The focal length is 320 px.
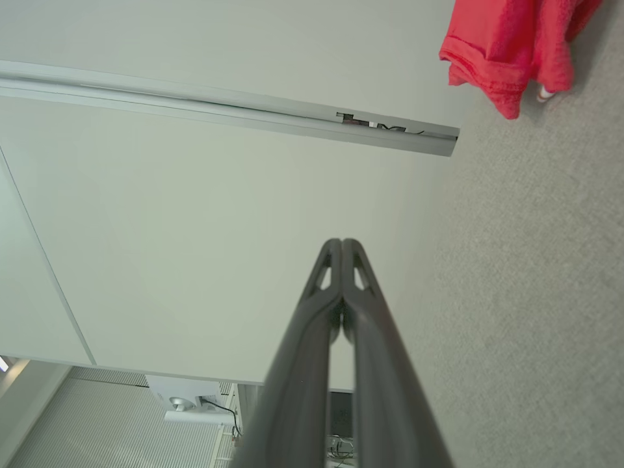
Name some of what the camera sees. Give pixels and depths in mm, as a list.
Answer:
- garment (509,45): 182 mm

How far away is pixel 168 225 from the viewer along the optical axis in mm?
864

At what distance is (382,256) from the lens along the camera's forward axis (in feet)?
2.80

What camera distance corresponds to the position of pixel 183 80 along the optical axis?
0.65m

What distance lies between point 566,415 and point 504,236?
0.12 meters

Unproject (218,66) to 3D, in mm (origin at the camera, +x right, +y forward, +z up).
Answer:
(-180, 624, 323)

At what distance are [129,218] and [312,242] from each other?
1.553 ft

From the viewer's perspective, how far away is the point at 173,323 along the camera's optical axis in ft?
3.58

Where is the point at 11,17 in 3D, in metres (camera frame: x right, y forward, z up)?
(-0.559, 0.603, 0.402)

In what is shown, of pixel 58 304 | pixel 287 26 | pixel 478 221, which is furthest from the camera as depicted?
pixel 58 304

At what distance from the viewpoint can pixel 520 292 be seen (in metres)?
0.20

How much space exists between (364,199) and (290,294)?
1.272 feet

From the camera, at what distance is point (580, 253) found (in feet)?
0.52

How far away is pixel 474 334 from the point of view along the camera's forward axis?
0.830 feet

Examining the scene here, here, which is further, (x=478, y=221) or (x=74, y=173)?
(x=74, y=173)

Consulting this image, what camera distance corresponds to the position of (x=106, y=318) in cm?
110.4

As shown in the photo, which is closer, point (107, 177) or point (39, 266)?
point (107, 177)

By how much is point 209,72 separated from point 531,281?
65.4 cm
